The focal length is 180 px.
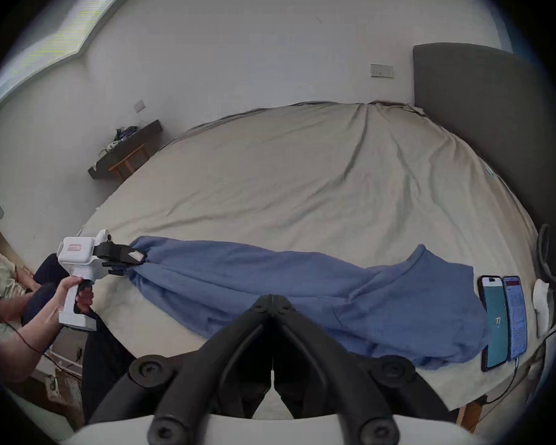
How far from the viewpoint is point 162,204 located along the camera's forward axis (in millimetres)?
480

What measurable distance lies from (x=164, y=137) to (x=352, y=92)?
1824 mm

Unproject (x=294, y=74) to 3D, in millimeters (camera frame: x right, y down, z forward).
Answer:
(125, -1048, 965)

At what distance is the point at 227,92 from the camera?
113.1 centimetres

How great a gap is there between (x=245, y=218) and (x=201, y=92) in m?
1.45

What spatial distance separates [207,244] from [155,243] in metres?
0.15

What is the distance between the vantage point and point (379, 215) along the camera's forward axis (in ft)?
0.96

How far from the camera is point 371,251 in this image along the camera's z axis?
25.0 cm

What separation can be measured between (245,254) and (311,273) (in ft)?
0.34

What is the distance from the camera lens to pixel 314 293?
21.3cm

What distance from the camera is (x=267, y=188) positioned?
41.7cm

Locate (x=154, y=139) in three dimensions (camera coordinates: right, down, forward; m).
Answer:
(-1.352, -0.922, 1.489)

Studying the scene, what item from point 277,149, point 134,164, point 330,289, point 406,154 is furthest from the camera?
point 134,164

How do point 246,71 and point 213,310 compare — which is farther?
point 246,71

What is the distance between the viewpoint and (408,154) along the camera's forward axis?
1.395 ft

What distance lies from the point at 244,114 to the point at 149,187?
93.7 centimetres

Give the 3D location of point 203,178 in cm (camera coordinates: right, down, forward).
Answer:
(-24.2, -14.3, 53.2)

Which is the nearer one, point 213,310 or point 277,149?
point 213,310

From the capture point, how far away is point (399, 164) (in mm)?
390

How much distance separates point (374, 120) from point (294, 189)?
645 mm

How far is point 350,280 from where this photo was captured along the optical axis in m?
0.21

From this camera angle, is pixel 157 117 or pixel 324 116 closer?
pixel 324 116

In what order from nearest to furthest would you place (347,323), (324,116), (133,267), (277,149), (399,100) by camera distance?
(347,323)
(133,267)
(277,149)
(324,116)
(399,100)
